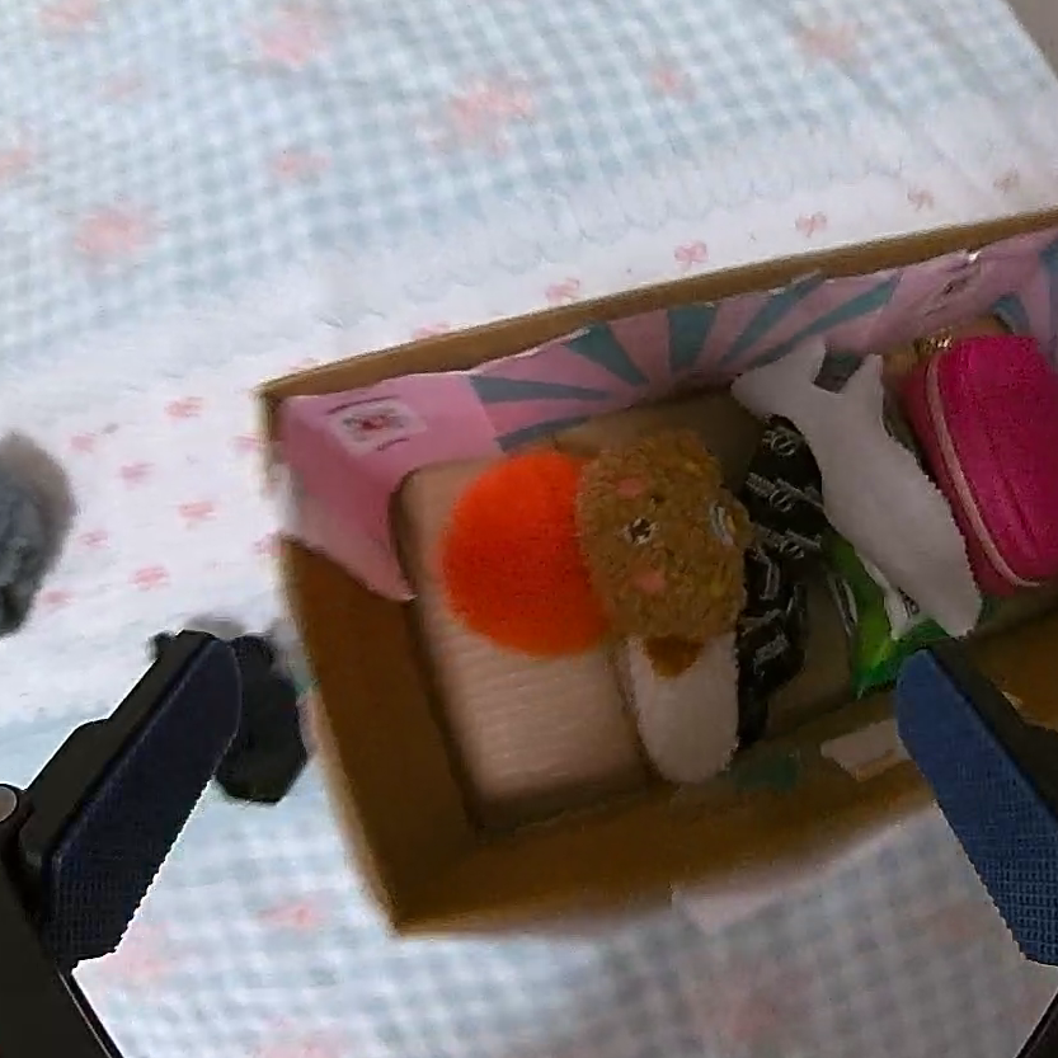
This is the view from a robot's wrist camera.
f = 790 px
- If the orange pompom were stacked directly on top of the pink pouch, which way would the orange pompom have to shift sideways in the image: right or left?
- Right
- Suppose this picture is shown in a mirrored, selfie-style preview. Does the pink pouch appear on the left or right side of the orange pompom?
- Left
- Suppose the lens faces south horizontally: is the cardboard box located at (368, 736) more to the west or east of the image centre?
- East
